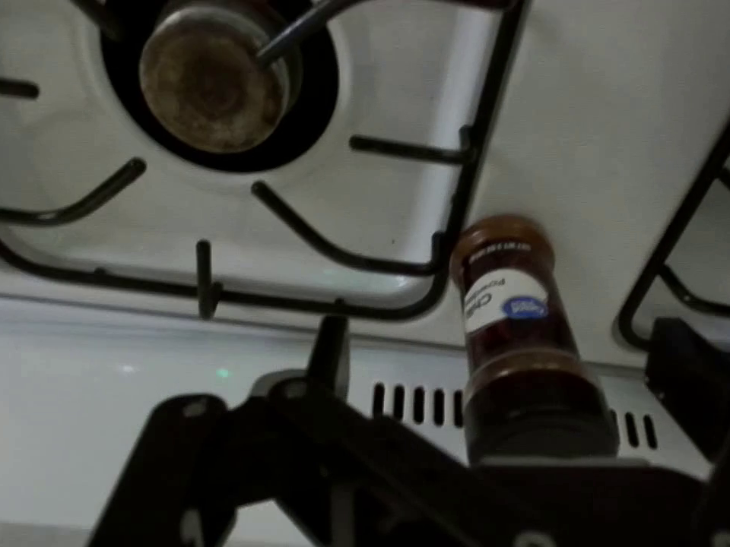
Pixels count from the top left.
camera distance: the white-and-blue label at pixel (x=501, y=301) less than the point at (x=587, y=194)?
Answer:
yes
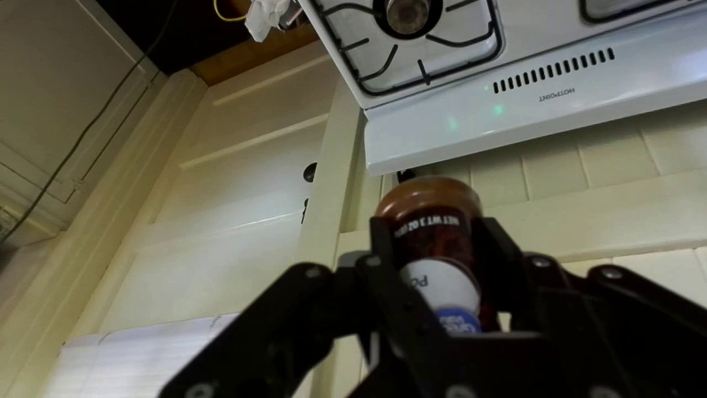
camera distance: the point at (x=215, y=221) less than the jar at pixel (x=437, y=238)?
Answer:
no
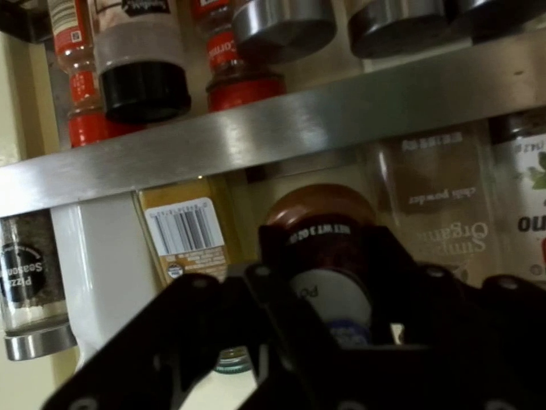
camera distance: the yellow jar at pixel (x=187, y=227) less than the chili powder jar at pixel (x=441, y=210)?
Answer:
no
